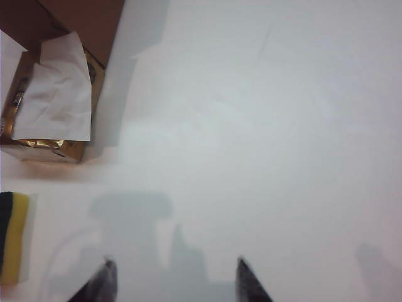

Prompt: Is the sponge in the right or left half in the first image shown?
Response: Left.

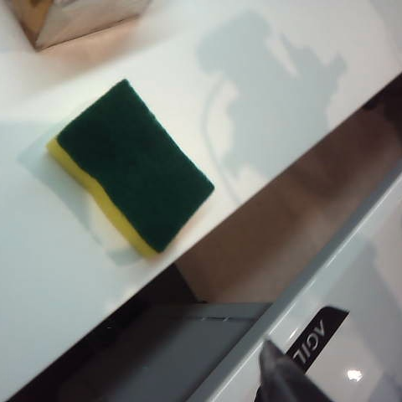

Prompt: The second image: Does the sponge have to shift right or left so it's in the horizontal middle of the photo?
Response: Right.

